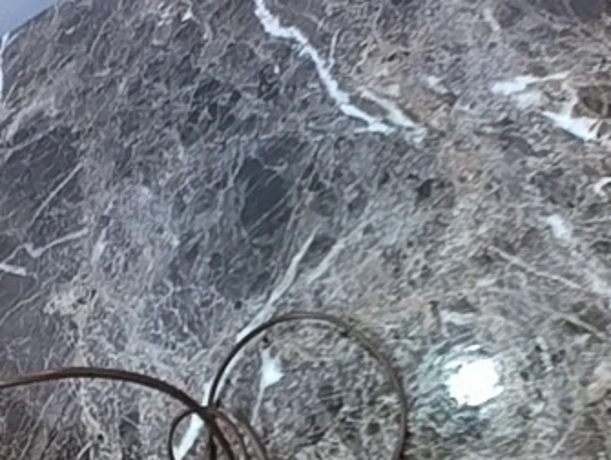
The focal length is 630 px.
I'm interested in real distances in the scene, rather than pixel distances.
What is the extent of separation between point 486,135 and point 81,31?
0.282 meters

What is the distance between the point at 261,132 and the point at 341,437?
127 mm

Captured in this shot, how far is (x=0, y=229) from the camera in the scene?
10.86 inches

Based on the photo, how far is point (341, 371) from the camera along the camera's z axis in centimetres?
17.0

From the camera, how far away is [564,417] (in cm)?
13.9

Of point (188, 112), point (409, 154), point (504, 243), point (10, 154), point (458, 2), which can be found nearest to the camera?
point (504, 243)

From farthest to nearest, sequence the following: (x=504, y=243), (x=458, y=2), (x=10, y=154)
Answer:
(x=10, y=154) > (x=458, y=2) > (x=504, y=243)

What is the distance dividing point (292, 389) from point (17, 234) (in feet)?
0.546

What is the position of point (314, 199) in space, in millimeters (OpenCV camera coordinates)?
(3, -10, 211)

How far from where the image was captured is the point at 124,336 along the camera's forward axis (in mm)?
208

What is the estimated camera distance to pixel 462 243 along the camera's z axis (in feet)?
0.588

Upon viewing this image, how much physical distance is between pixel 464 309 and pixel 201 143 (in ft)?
0.439

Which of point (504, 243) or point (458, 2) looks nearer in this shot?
point (504, 243)

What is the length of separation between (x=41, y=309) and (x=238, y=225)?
0.090m

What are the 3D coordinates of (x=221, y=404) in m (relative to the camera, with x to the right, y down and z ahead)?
(-0.025, 0.051, 0.178)

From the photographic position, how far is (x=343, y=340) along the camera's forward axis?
0.576 ft

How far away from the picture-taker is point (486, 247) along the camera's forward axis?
175 millimetres

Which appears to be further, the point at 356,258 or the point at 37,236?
the point at 37,236

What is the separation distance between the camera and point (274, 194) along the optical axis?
8.64 inches

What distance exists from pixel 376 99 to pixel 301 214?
0.181 feet

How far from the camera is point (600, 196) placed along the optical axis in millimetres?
170

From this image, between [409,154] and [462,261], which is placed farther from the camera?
[409,154]

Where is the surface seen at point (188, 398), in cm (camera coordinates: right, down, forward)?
(-3.5, 4.9, 17.8)
